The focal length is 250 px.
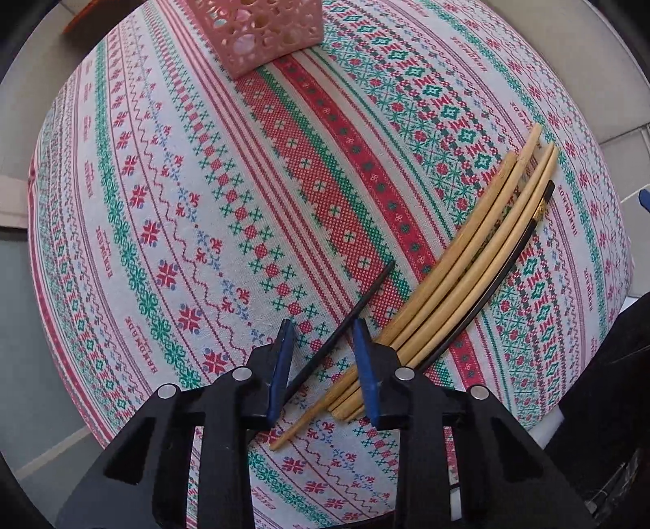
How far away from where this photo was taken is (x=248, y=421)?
0.200 feet

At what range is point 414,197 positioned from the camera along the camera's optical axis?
11.6 cm

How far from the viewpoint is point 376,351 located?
0.090 metres

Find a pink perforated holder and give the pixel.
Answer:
[260, 29]

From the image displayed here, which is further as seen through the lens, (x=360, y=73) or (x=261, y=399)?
(x=360, y=73)

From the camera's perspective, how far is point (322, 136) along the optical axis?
117 mm

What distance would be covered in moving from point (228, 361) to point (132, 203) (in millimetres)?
114

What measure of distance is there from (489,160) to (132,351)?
25.2 centimetres

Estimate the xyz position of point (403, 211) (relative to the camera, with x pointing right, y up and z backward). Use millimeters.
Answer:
(38, 26, -116)

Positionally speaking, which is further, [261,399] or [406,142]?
[406,142]

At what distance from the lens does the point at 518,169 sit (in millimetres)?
108

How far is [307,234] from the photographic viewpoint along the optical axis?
118 mm

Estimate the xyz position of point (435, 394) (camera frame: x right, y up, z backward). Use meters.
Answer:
(0.034, -0.039, -0.064)

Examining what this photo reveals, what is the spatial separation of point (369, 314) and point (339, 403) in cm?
5.0

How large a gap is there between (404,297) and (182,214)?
12.4cm

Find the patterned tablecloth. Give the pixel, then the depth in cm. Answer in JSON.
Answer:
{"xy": [202, 195], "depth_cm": 11.9}

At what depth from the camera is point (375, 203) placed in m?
0.117

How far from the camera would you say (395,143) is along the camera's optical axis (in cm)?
11.6

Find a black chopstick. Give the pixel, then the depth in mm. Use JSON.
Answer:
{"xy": [505, 272], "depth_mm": 110}
